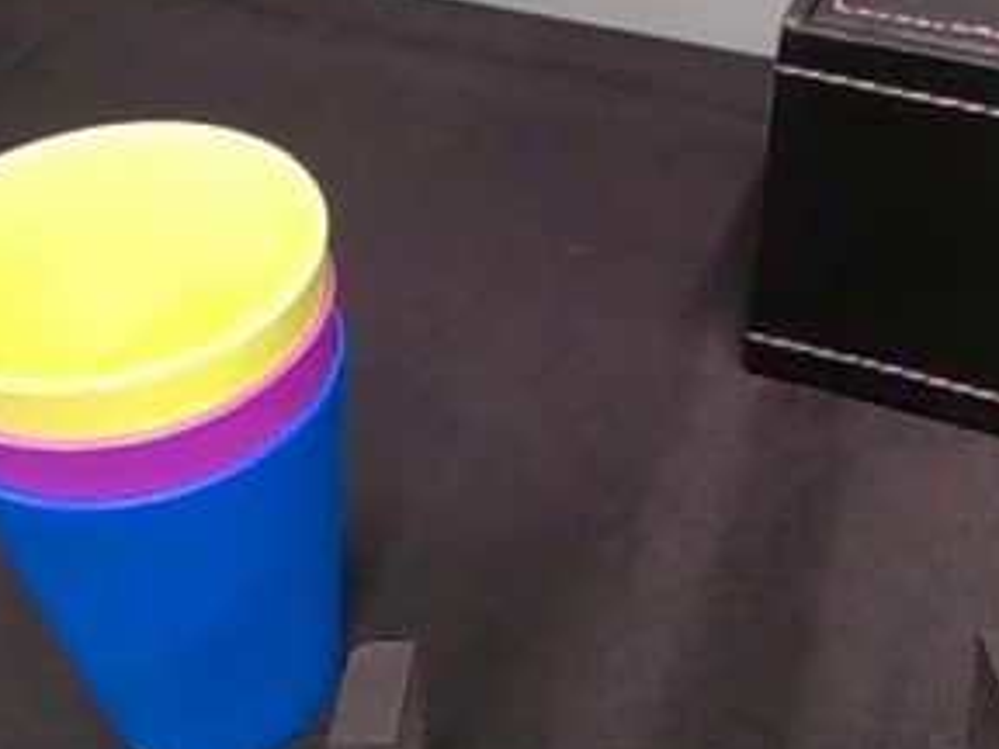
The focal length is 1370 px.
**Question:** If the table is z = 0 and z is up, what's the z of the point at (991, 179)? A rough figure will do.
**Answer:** about 7 cm

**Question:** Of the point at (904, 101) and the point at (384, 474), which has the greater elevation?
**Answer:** the point at (904, 101)

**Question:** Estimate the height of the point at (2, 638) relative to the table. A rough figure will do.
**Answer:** about 0 cm

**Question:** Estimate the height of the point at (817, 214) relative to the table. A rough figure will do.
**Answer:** about 5 cm

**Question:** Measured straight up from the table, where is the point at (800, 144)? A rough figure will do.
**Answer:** about 7 cm

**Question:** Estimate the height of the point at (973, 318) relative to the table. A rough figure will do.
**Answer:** about 3 cm

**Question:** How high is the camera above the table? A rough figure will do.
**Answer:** about 23 cm

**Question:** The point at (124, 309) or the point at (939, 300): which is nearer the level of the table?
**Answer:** the point at (939, 300)

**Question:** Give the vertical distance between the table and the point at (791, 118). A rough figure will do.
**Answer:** about 7 cm

